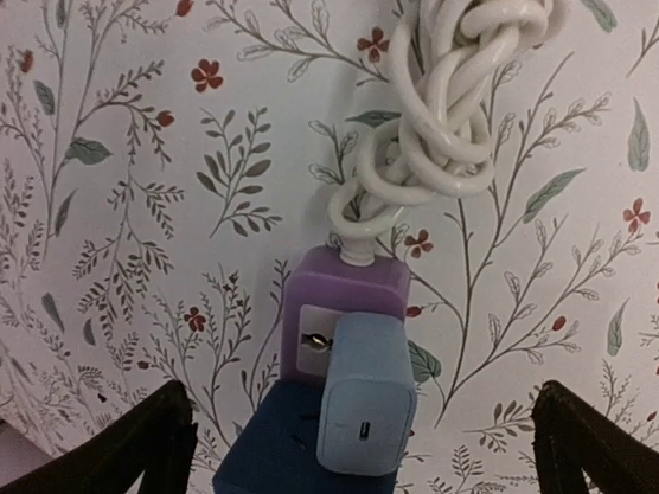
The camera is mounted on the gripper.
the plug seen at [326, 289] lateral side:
left
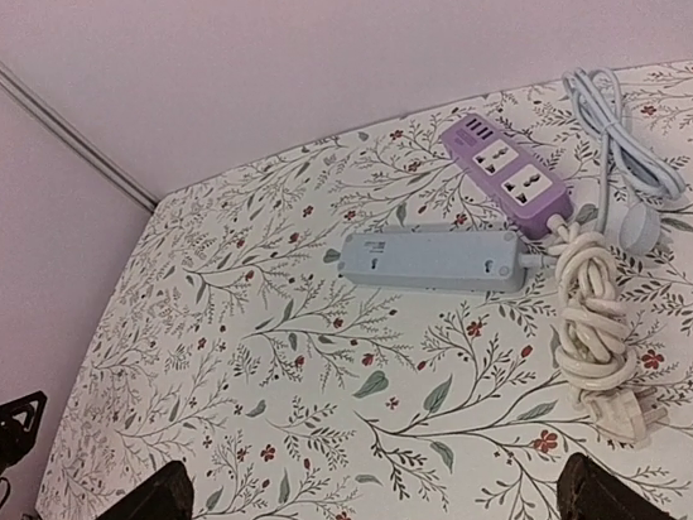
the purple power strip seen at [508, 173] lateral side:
right
